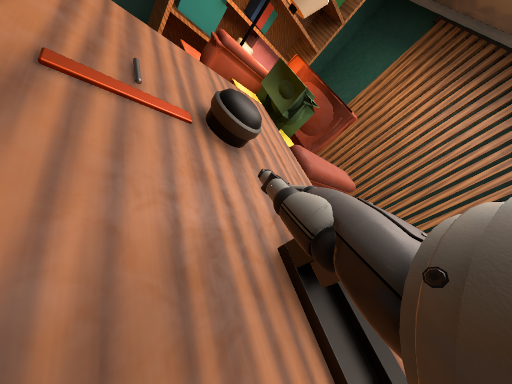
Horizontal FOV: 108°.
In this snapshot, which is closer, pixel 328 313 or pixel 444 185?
pixel 328 313

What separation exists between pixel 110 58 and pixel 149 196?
27.5 centimetres

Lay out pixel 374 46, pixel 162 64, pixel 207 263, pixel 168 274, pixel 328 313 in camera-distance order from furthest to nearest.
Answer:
pixel 374 46 > pixel 162 64 > pixel 328 313 > pixel 207 263 > pixel 168 274

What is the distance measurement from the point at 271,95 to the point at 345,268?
182.1cm

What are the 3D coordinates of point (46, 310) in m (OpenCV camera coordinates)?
(-0.132, 0.075, 0.116)

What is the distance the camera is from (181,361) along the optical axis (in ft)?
0.47

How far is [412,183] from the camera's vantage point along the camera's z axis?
2666mm

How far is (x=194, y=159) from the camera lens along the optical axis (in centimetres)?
29.7

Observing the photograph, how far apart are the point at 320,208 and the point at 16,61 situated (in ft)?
1.12

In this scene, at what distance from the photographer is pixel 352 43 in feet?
11.41

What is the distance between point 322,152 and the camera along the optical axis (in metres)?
3.55

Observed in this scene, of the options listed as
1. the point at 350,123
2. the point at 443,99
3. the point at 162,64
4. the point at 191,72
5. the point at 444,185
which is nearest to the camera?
the point at 162,64

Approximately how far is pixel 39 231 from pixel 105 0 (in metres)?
0.57

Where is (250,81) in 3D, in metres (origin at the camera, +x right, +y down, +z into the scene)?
(-0.051, -1.033, 1.731)

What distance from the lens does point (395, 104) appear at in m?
2.87

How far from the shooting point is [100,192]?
17.7 centimetres

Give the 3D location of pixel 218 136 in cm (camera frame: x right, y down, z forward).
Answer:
(-7.9, -11.7, 39.0)

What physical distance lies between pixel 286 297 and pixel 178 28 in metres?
3.34

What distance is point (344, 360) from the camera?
0.23 m

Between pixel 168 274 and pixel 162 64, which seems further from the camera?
pixel 162 64

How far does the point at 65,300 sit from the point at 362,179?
3469 millimetres

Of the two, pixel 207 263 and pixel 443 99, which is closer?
pixel 207 263

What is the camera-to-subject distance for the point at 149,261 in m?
0.17
